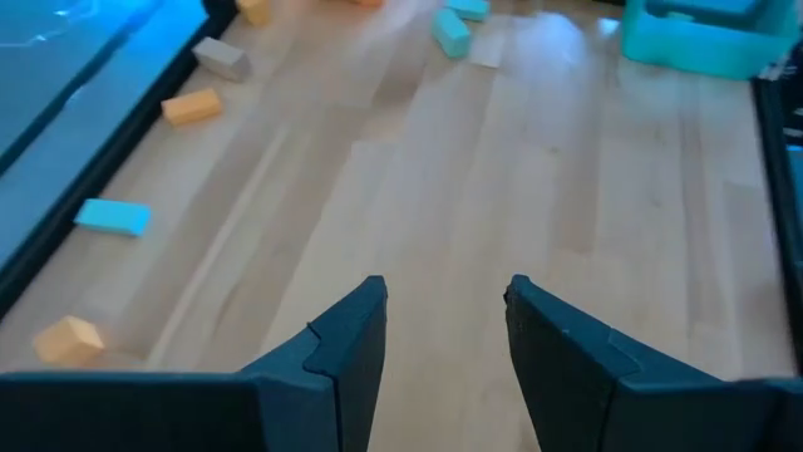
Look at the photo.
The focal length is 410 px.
Operator: Say whether the arm needs to shift left or right to align with the teal block at pixel (118, 217).
1: right
2: left
Robot: 2
Operator: Gripper-to-small orange wooden block at pixel (68, 344) alignment offset, please.
1: right by 29 centimeters; up by 15 centimeters
2: right by 29 centimeters; down by 15 centimeters
3: left by 29 centimeters; down by 15 centimeters
4: left by 29 centimeters; up by 15 centimeters
Robot: 3
Operator: Along the approach axis only, how far from the fingertips to the teal block at pixel (118, 217)?
1: 29 centimeters
2: 16 centimeters
Robot: 1
Operator: if the hand moves 9.8 centimeters straight ahead, does it still fall short of the small orange wooden block at pixel (68, 344)
1: Yes
2: No
Robot: 1
